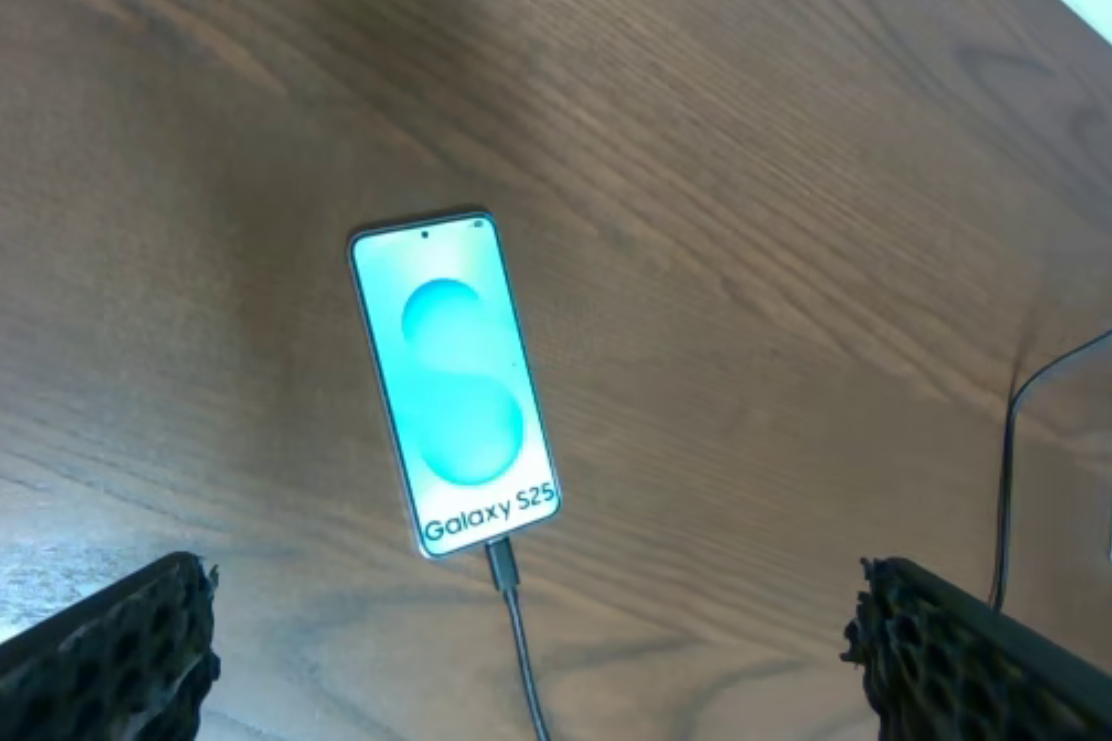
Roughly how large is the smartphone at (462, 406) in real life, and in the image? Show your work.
True size ≈ 14.5 cm
Edge pixels: (419, 221), (493, 537)
Apparent size = √((493 - 419)² + (537 - 221)²) = 325 px
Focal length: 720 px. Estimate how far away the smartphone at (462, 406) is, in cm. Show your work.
Depth = focal length × true size / apparent size = 720 × 14.5 / 325 = 32.1 cm
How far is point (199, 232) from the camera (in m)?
0.29
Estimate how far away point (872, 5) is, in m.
0.47
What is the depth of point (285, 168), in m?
0.30
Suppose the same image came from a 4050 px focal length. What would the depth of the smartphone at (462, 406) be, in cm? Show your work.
Depth = focal length × true size / apparent size = 4050 × 14.5 / 325 = 180.7 cm
